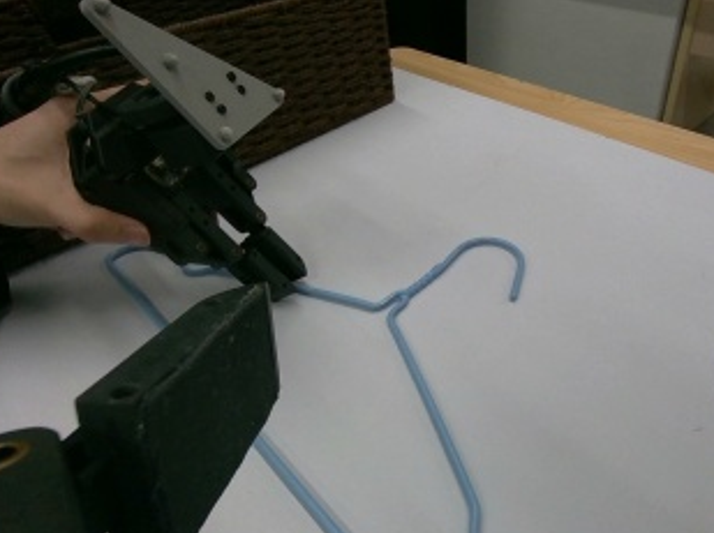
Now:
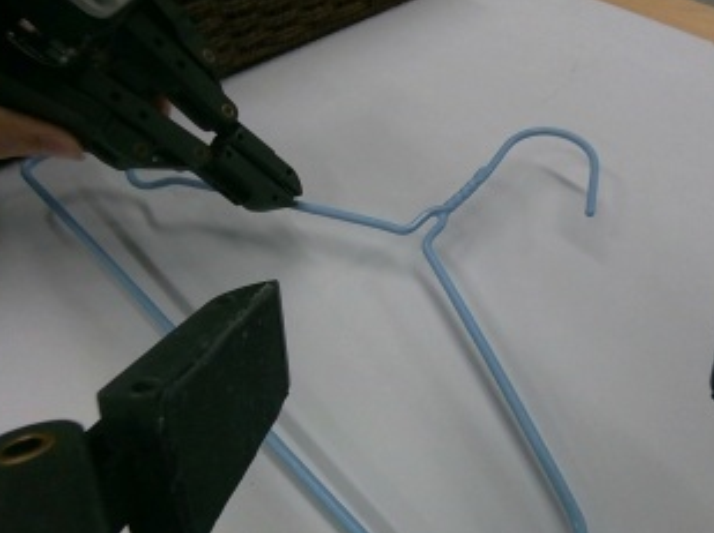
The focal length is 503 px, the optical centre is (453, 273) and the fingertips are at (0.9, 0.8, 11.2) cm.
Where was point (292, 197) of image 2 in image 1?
[288, 282]
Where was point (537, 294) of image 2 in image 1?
[475, 355]
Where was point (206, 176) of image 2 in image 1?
[237, 270]
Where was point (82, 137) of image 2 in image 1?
[156, 232]
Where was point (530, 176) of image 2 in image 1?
[472, 271]
